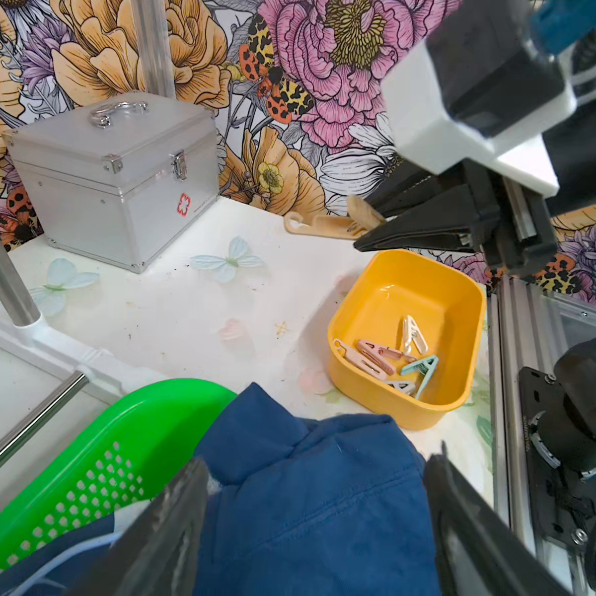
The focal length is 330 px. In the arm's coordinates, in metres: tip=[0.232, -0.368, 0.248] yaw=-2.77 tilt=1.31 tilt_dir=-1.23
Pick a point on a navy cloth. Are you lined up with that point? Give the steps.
Navy cloth: at (308, 506)
Going straight down, the gripper lands at: (291, 568)
Offset right in the image ≈ 0.008 m
Offset up in the image ≈ 0.026 m
Image right, in the arm's axes = (cos(yaw), sin(yaw)) = (cos(-2.77), sin(-2.77)) = (-0.932, -0.363)
Image up, in the arm's axes = (-sin(yaw), cos(yaw)) = (0.363, -0.932)
Move = offset right × image right + offset up × image up = 0.008 × (-0.932, -0.363) + 0.026 × (0.363, -0.932) = (0.002, -0.027) m
New position = tip + move = (0.232, -0.368) + (0.002, -0.027) = (0.234, -0.395) m
Length of the move = √(0.002² + (-0.027)²) = 0.027 m
Lined up (within 0.02 m)? 0.027 ≥ 0.02, so no
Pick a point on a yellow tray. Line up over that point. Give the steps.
Yellow tray: at (372, 402)
Going straight down, the gripper lands at: (291, 568)
Offset right in the image ≈ 0.090 m
Offset up in the image ≈ 0.163 m
Image right, in the arm's axes = (cos(yaw), sin(yaw)) = (cos(-2.77), sin(-2.77)) = (-0.932, -0.363)
Image up, in the arm's axes = (-sin(yaw), cos(yaw)) = (0.363, -0.932)
Move = offset right × image right + offset up × image up = 0.090 × (-0.932, -0.363) + 0.163 × (0.363, -0.932) = (-0.025, -0.185) m
New position = tip + move = (0.232, -0.368) + (-0.025, -0.185) = (0.207, -0.553) m
Length of the move = √((-0.025)² + (-0.185)²) = 0.187 m
Lined up to begin with (within 0.02 m)? 0.187 ≥ 0.02, so no
